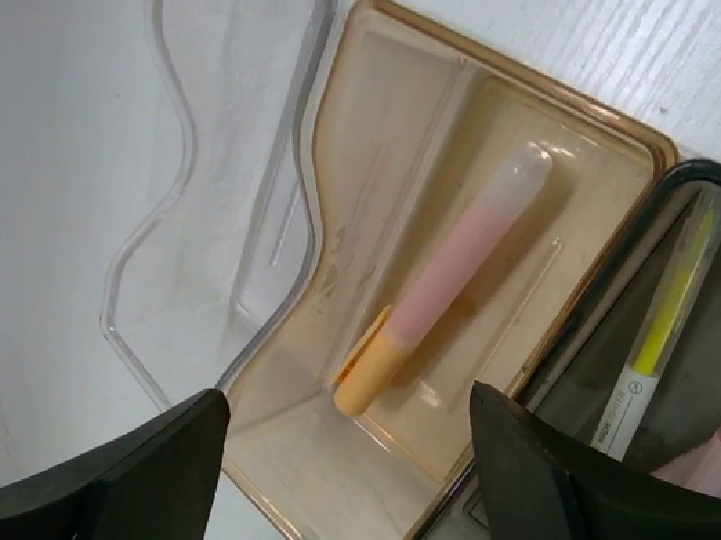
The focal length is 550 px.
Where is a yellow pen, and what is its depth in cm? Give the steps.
Location: (660, 332)
Edges: (645, 315), (681, 330)
Size in the image = sqrt((681 - 645)**2 + (330 - 315)**2) = 39 px
Physical size ~ 1.0 cm
Depth = focal length * physical size / size in the image = 550 * 1.0 / 39 = 14.1 cm
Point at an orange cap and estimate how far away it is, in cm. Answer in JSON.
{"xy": [372, 373], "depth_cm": 20.5}
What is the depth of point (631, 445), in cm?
16.9
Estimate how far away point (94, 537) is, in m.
0.08
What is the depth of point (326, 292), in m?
0.19
